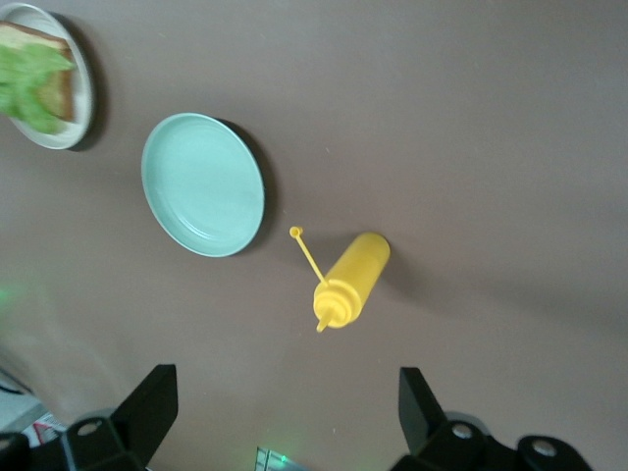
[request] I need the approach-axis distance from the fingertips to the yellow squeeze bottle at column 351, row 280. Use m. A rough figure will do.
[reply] 0.20 m
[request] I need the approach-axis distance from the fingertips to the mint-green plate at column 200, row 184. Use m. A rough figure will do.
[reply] 0.39 m
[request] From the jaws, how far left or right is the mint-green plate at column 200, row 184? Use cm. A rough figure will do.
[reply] left by 15 cm
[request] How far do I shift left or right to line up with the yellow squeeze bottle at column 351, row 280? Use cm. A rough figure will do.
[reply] right by 5 cm
